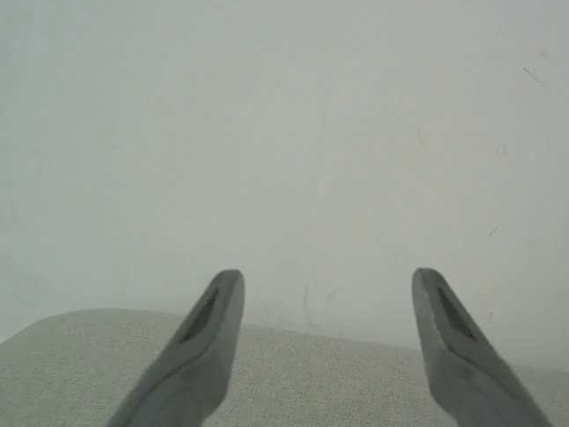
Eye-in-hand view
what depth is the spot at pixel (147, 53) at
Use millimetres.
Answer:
552 millimeters
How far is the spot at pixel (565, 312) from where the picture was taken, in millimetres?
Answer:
553 millimeters
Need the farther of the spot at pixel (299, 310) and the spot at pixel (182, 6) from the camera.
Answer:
the spot at pixel (299, 310)
